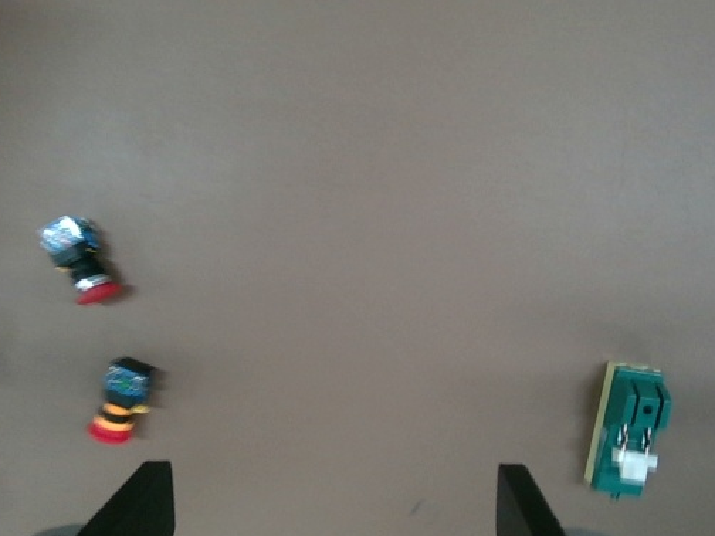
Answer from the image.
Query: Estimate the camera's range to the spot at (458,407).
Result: 0.531 m.
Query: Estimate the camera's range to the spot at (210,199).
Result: 0.519 m.
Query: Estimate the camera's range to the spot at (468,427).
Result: 0.533 m.
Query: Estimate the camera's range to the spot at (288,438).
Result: 0.538 m.
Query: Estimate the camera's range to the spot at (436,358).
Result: 0.528 m.
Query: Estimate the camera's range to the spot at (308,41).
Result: 0.505 m.
